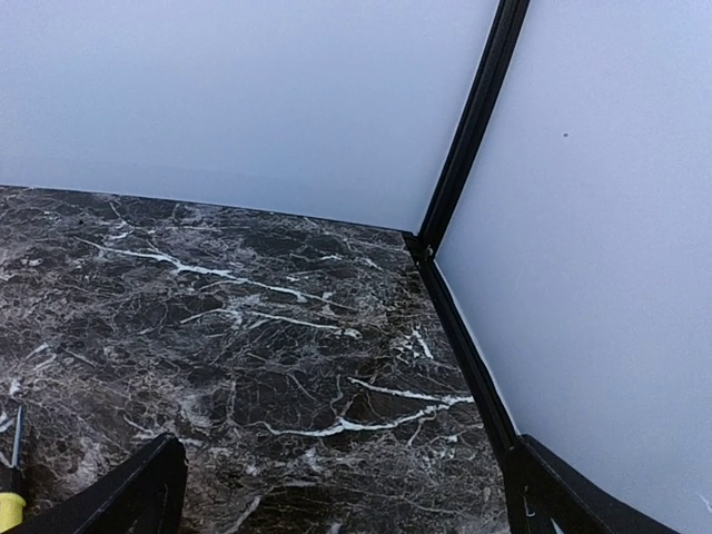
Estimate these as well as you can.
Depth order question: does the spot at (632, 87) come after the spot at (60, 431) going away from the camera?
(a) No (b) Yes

(b) Yes

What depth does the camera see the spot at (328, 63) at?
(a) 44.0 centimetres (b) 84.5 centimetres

(a) 44.0 centimetres

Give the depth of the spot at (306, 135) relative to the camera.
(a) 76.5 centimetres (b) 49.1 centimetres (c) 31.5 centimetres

(b) 49.1 centimetres

